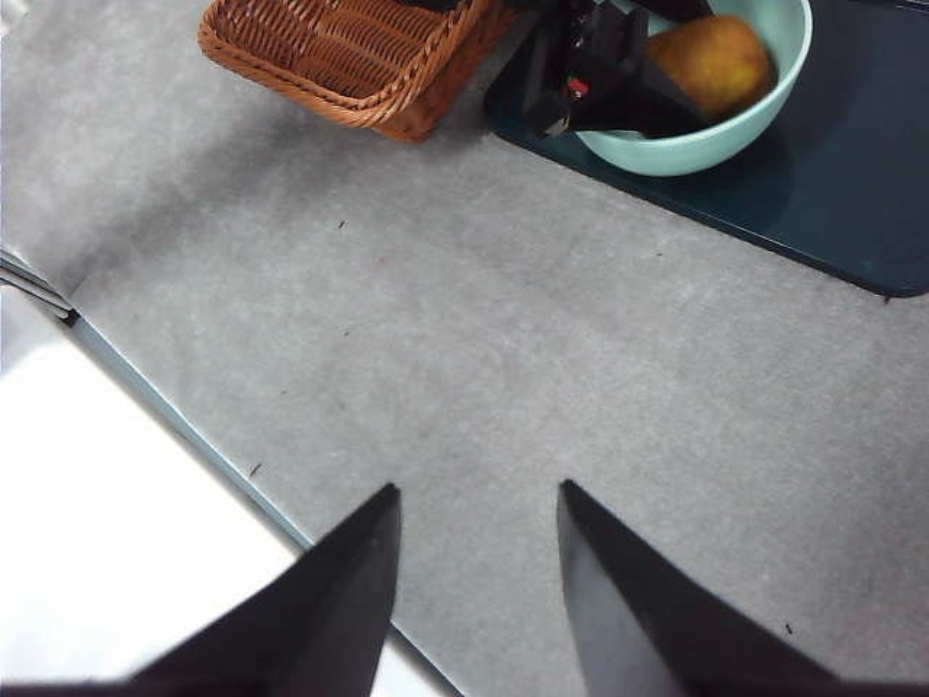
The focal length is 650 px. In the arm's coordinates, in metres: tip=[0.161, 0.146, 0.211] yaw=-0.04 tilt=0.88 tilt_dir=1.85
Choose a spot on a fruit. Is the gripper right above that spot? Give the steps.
Fruit: at (710, 61)
Where the gripper would land: (630, 597)
Gap right in the image ≈ 0.068 m
Gap up in the image ≈ 0.230 m
Image right, in the arm's axes = (cos(yaw), sin(yaw)) = (cos(-0.04), sin(-0.04)) = (0.999, -0.040)
Image up, in the arm's axes = (-sin(yaw), cos(yaw)) = (0.040, 0.999)
Move = gap right × image right + gap up × image up = 0.068 × (0.999, -0.040) + 0.230 × (0.040, 0.999) = (0.077, 0.227) m
Target = tip + move = (0.161, 0.146) + (0.077, 0.227) = (0.238, 0.373) m
Length of the move = √(0.077² + 0.227²) = 0.240 m
Lined up (within 0.02 m)? 0.240 ≥ 0.02, so no
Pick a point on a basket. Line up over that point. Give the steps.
Basket: at (350, 50)
Where the gripper would land: (630, 597)
Gap right in the image ≈ -0.155 m
Gap up in the image ≈ 0.360 m
Image right, in the arm's axes = (cos(yaw), sin(yaw)) = (cos(-0.04), sin(-0.04)) = (0.999, -0.040)
Image up, in the arm's axes = (-sin(yaw), cos(yaw)) = (0.040, 0.999)
Move = gap right × image right + gap up × image up = -0.155 × (0.999, -0.040) + 0.360 × (0.040, 0.999) = (-0.140, 0.366) m
Target = tip + move = (0.161, 0.146) + (-0.140, 0.366) = (0.021, 0.512) m
Length of the move = √((-0.140)² + 0.366²) = 0.392 m
Lined up already (within 0.02 m)? 0.392 ≥ 0.02, so no
